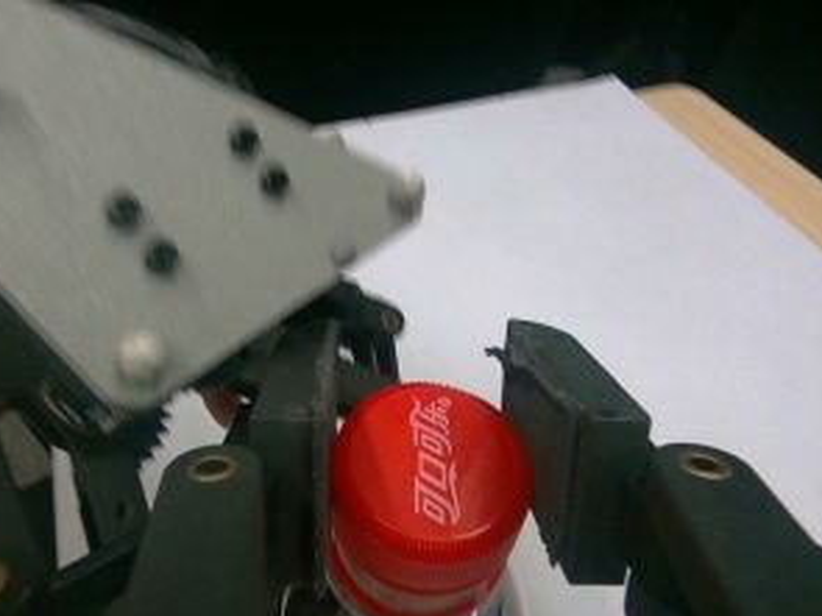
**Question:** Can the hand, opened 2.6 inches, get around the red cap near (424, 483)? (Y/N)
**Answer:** Y

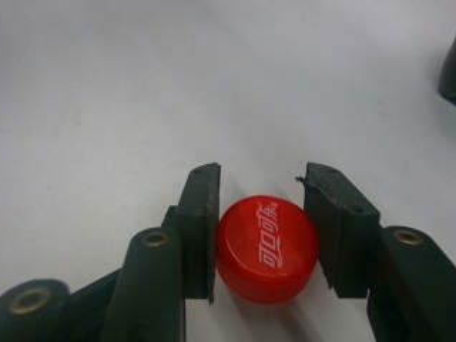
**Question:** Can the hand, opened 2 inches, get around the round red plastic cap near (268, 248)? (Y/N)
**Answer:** Y

